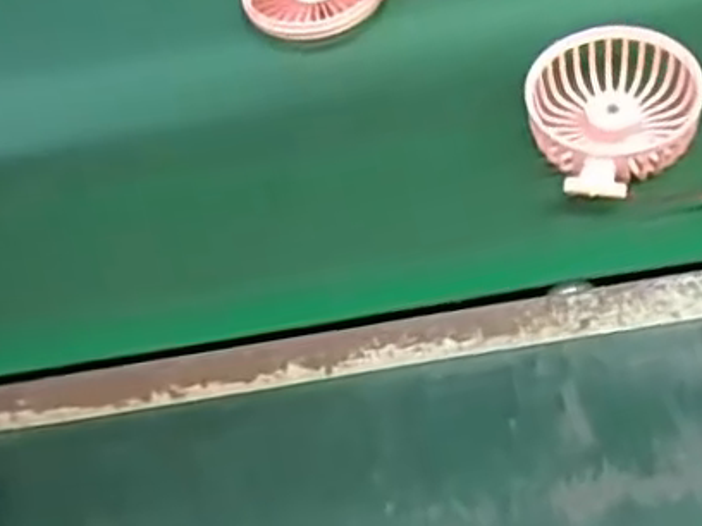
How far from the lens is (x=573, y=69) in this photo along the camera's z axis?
52.7 cm

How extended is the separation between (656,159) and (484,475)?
0.186 m

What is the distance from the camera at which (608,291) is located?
462 mm

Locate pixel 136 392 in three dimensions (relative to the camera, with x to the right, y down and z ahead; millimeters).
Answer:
(-99, 62, 486)

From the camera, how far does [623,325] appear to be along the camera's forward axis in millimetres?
452

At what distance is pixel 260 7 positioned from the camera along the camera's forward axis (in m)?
0.621

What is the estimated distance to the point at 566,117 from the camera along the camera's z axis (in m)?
0.515

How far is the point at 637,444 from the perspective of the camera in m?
0.411

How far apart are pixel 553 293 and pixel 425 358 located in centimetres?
7.0

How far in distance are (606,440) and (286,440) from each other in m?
0.141

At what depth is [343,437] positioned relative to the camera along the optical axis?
445 mm

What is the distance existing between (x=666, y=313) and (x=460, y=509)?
0.439ft

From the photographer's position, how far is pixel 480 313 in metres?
0.476

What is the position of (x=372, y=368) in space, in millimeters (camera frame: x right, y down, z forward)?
(11, 49, 465)

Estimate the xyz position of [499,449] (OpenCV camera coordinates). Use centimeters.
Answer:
(6.4, 8.0, 42.2)

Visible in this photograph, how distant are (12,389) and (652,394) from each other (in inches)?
11.85

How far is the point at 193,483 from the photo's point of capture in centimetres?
44.6
